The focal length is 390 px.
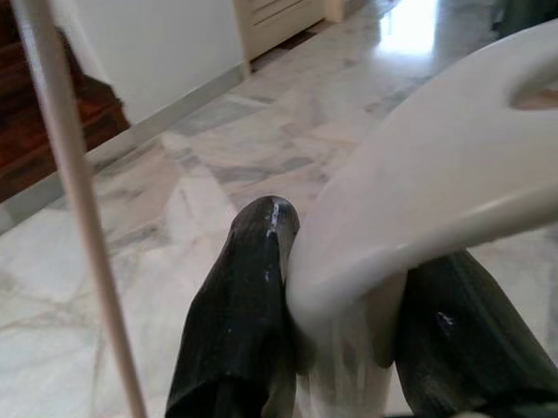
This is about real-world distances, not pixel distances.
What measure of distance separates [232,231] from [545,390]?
66mm

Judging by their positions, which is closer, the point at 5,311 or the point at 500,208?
the point at 500,208

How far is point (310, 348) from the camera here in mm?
66

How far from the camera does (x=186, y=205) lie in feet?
3.811

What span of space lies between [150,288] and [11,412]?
1.167 ft

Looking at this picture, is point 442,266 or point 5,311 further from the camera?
point 5,311

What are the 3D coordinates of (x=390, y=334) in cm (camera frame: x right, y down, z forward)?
(1.9, 2.2, 6.7)

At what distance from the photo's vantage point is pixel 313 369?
0.233ft

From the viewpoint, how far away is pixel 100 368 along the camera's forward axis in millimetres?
836

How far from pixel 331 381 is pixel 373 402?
1.7 cm

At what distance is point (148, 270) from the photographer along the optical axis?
100.2 cm

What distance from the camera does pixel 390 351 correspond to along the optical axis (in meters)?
0.072

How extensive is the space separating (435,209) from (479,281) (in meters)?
0.016

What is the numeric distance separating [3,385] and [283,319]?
104.1 cm

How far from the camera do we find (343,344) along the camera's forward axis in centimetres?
6.4

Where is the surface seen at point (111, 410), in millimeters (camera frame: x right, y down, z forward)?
(-335, 404, 776)

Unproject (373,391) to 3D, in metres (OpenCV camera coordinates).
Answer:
(0.020, 0.038, 0.079)

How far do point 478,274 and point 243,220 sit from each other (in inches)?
1.91

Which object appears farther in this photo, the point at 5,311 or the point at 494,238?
the point at 5,311

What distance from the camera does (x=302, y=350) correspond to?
6.7 cm

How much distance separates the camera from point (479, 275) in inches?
2.62
